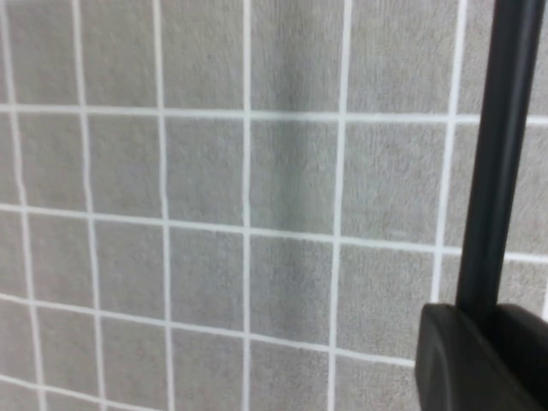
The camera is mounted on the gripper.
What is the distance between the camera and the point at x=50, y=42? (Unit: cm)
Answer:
25.6 cm
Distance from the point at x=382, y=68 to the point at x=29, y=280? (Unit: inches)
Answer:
8.6 in
